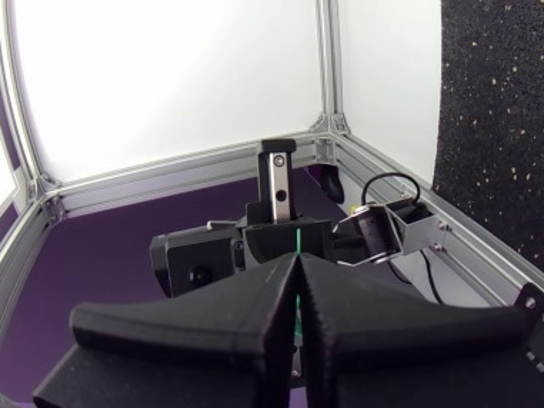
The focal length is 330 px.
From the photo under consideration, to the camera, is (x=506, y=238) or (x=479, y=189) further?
(x=479, y=189)

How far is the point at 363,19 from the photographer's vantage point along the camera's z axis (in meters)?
0.535

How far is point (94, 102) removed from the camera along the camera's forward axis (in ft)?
2.043

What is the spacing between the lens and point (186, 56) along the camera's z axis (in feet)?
2.077

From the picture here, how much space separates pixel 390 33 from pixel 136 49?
1.689ft

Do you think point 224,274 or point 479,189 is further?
point 479,189

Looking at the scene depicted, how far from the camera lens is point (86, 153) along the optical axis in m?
0.669

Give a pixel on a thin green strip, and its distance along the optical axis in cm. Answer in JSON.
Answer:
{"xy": [299, 241], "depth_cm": 17.1}

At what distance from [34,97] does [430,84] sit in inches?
31.68

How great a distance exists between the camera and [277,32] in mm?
654

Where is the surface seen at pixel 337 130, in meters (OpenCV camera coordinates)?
(0.155, -0.174, 0.746)

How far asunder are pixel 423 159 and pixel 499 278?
0.237 m

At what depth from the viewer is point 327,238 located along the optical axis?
0.560ft

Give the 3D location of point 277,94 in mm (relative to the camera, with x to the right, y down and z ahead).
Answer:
(11, -253, 725)

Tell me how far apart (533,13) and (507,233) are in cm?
26.3

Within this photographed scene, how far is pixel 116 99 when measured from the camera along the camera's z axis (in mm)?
635

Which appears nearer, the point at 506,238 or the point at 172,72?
the point at 506,238

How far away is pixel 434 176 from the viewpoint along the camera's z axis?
45.0 cm
